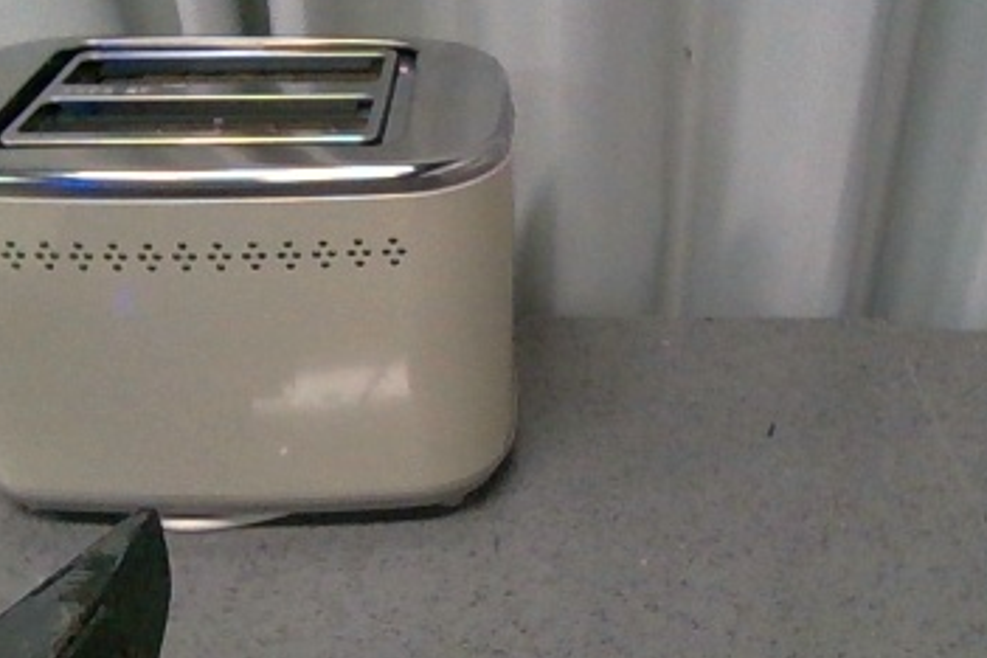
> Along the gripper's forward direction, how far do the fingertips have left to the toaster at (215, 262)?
The toaster at (215, 262) is 30.2 centimeters ahead.
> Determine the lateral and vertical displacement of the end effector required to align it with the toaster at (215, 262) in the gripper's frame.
The alignment correction needed for the toaster at (215, 262) in gripper coordinates is 12.4 centimeters left and 13.8 centimeters down.
